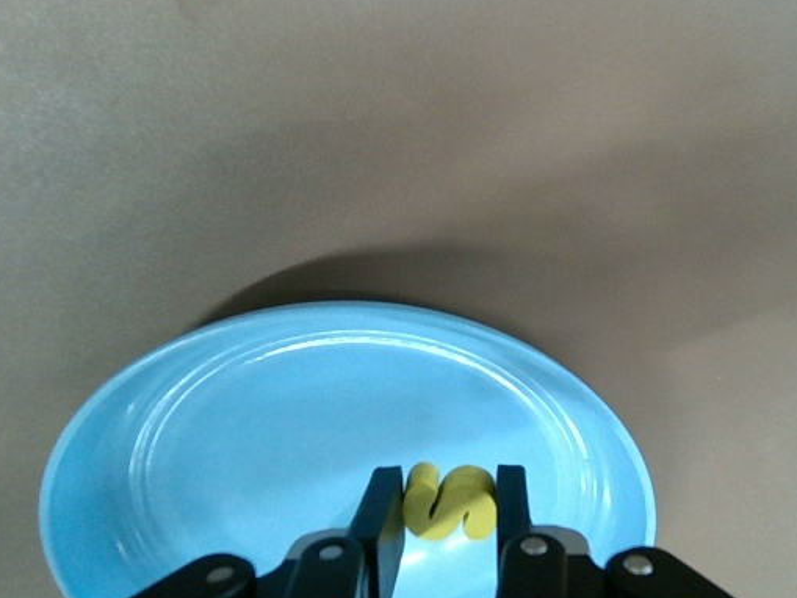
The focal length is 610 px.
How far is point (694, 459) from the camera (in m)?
0.225
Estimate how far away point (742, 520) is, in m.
0.242
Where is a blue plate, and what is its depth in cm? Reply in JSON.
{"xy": [240, 440], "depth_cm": 19.9}
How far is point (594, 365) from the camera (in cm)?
20.2
